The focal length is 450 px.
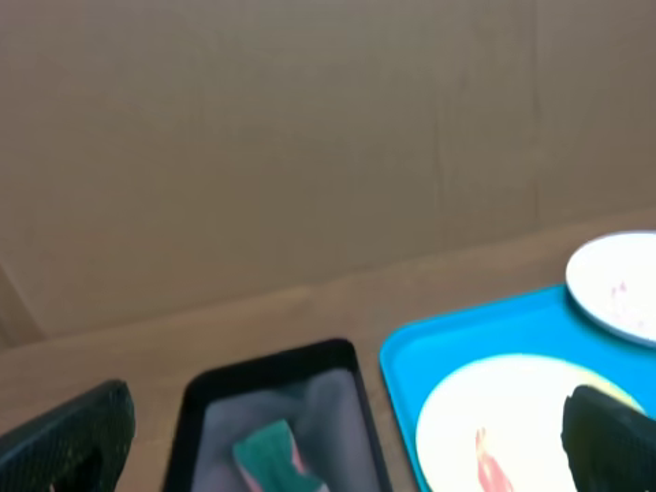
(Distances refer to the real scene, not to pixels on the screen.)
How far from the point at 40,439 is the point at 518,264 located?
620 millimetres

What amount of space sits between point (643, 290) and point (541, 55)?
321 millimetres

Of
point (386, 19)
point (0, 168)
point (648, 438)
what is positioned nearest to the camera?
point (648, 438)

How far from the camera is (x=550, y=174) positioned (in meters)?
0.637

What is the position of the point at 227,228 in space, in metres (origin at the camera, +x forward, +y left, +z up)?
(0.656, 0.146, 0.025)

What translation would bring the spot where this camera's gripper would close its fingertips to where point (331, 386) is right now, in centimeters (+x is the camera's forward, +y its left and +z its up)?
(38.6, 0.0, -11.8)

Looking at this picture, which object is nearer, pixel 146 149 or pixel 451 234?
pixel 146 149

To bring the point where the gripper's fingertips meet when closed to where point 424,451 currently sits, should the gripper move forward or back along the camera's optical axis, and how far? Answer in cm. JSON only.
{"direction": "forward", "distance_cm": 26.9}

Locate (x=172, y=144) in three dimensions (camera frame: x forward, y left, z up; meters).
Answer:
(0.601, 0.206, 0.136)

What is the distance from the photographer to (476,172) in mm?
632

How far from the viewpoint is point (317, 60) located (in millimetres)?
560

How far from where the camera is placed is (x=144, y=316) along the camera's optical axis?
2.350 ft

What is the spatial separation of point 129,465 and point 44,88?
1.506ft

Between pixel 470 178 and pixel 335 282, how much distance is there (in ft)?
0.828

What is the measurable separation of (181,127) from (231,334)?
0.935ft

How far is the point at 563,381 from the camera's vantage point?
39.6cm

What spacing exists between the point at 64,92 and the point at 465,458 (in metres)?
0.614

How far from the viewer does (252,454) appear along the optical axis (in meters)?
0.394

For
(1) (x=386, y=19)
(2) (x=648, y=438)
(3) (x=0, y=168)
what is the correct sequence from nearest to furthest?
(2) (x=648, y=438)
(1) (x=386, y=19)
(3) (x=0, y=168)

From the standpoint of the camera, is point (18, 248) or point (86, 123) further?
point (18, 248)

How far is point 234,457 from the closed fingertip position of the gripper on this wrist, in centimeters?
38.4

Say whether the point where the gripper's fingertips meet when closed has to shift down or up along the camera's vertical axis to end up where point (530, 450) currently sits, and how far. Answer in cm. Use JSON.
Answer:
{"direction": "down", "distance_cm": 13.7}

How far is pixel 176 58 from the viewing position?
554 millimetres

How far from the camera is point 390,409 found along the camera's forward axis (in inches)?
17.25

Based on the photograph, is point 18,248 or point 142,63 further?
point 18,248

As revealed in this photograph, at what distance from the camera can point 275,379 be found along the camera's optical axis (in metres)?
0.503

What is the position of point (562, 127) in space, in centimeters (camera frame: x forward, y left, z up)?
(60.8, -33.1, 16.7)
